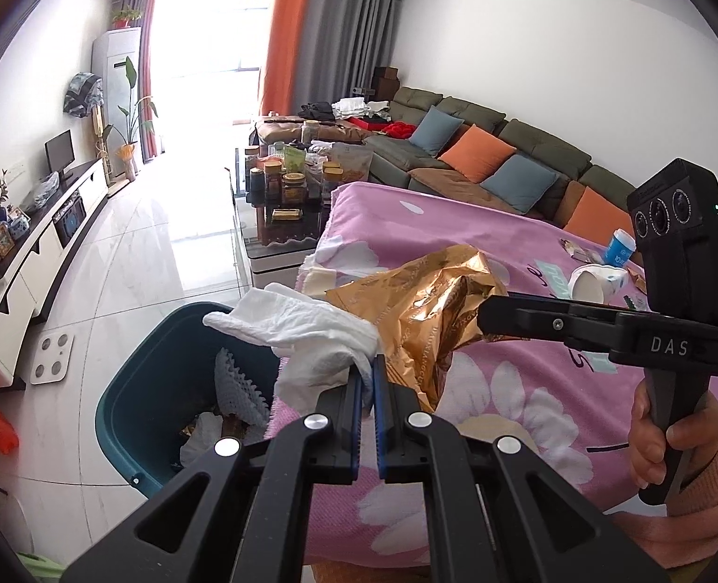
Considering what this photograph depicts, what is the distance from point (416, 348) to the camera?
0.16 meters

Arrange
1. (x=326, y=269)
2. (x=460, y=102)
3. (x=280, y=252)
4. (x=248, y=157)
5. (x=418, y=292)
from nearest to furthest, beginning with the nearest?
(x=418, y=292)
(x=326, y=269)
(x=280, y=252)
(x=248, y=157)
(x=460, y=102)

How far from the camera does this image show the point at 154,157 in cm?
250.6

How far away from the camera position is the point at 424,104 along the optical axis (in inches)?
88.29

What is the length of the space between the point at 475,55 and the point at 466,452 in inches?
117.35

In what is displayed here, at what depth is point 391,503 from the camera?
123 millimetres

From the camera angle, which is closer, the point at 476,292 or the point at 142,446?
the point at 476,292

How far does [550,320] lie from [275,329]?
0.13m

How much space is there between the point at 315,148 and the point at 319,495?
59.94 inches

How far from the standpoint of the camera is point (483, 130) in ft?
5.49

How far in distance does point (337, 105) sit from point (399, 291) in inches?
120.91

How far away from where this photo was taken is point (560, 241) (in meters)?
0.42

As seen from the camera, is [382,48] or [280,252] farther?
[382,48]

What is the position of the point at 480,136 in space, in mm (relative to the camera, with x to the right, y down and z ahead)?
(840, -1082, 1672)

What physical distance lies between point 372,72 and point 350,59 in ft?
1.13

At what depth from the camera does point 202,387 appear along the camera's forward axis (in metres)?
0.29

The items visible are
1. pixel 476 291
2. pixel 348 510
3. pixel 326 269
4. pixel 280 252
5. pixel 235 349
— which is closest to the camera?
pixel 348 510

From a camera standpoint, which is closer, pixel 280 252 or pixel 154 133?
pixel 280 252

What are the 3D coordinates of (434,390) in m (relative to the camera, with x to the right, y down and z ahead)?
(0.040, 0.053, 0.144)

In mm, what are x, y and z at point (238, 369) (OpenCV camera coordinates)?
(-135, 86, 293)

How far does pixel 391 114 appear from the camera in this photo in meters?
2.55

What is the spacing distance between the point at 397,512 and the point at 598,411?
20.6 cm

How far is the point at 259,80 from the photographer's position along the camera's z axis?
2588mm
